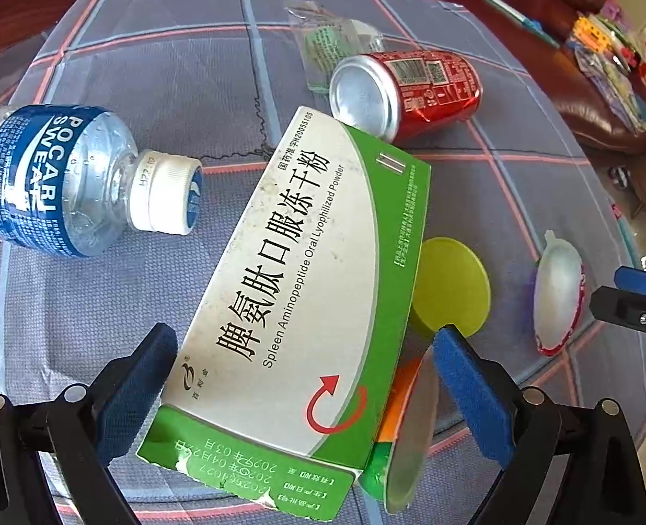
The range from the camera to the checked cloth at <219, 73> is 18.3 cm.
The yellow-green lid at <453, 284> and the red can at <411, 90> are 10.3 cm apart.
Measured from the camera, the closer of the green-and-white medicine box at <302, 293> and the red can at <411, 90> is the green-and-white medicine box.
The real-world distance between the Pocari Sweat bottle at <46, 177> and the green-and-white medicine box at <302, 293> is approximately 9.8 cm.
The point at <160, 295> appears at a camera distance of 12.8 cm.
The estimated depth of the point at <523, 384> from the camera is 15.8 cm.
